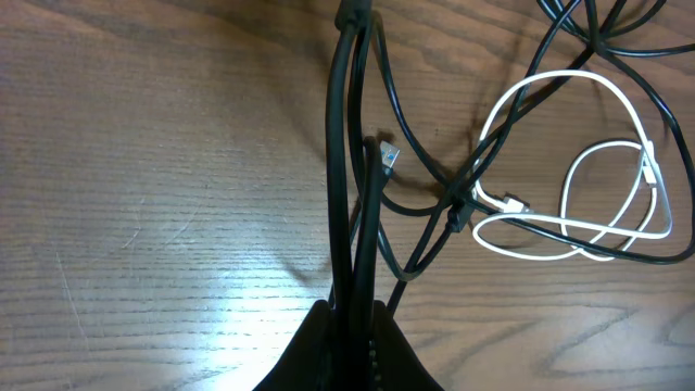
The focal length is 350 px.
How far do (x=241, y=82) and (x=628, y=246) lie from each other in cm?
32.8

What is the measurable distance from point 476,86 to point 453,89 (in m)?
0.02

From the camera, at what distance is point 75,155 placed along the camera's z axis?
0.17 metres

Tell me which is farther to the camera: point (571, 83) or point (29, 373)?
point (571, 83)

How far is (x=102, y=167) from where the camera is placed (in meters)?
0.18

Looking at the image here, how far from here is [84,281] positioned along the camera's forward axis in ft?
0.61

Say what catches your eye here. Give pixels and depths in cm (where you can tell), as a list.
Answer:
- white plug [510,203]: 25.1 cm
- black cable [337,163]
- crossing [462,201]: 23.4 cm
- white cable [568,74]

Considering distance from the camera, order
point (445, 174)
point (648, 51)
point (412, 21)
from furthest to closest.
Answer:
point (648, 51) > point (445, 174) > point (412, 21)

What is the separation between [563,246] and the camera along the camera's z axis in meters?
0.28

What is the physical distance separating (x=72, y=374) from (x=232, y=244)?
11.1 cm

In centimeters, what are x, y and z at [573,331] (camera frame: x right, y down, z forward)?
(19.1, 11.6, 29.9)

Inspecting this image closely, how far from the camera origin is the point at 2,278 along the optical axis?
0.17m

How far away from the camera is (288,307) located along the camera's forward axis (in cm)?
22.1

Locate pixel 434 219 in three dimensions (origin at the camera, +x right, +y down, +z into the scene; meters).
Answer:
(0.056, 0.016, 0.235)

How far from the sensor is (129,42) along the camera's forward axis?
0.17 meters

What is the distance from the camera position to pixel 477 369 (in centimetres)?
27.7

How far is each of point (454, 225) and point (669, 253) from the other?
234 millimetres

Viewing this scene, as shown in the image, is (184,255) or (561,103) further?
(561,103)
